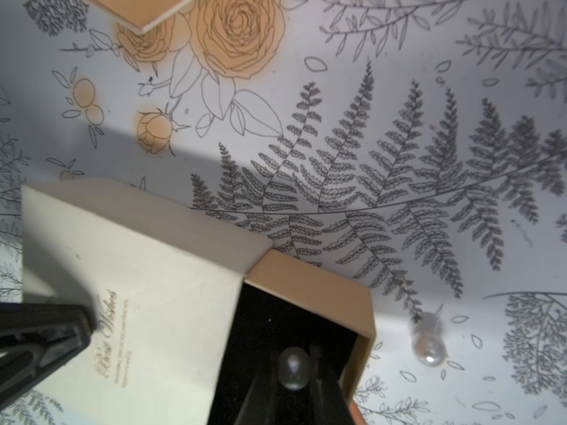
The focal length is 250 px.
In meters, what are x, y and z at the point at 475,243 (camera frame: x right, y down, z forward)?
(0.077, 0.012, 0.098)

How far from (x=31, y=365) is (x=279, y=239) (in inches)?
3.77

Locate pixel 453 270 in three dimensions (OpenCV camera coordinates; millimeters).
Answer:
(71, 23, 102)

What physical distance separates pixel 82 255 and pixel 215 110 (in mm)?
74

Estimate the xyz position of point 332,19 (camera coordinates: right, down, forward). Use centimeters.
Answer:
(1.8, -6.7, 9.5)

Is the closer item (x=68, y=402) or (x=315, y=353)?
(x=315, y=353)

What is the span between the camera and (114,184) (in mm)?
122

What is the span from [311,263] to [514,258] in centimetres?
8.1

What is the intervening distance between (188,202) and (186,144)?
0.025m

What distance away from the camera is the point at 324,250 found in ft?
0.368

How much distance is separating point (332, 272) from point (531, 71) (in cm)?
9.9

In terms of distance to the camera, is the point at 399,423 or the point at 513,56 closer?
the point at 513,56

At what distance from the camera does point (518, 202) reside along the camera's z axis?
9.3 cm

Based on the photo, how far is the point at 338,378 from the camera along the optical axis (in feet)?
0.282

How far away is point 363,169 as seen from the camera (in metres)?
0.102

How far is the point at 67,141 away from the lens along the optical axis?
12.9 cm

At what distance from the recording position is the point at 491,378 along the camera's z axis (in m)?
0.107

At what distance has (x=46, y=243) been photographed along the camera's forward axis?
3.87 inches

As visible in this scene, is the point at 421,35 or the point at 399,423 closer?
the point at 421,35

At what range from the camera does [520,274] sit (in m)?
0.097

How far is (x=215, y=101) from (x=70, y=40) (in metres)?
0.074
